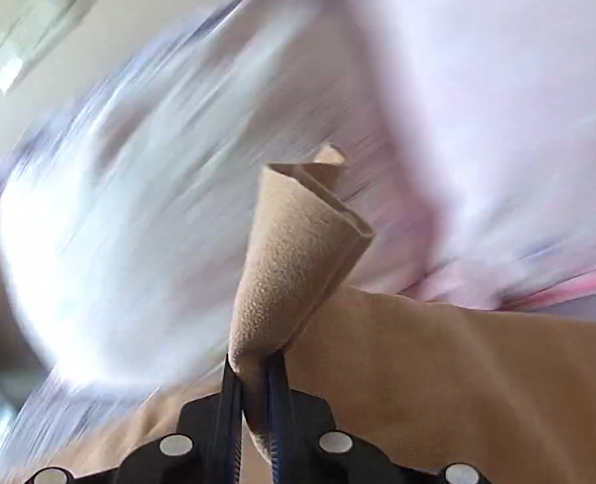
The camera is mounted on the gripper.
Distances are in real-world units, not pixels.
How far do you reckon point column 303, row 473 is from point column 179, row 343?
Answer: Approx. 36.2 centimeters
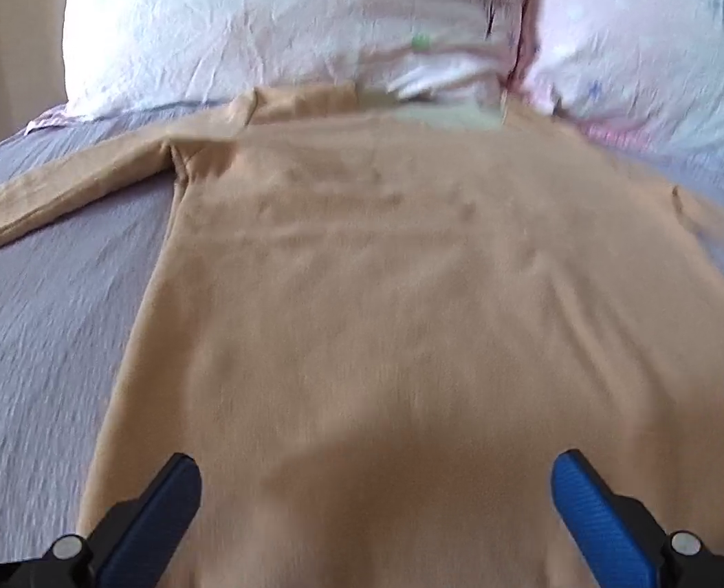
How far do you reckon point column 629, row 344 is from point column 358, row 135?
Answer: Approx. 25.4 centimeters
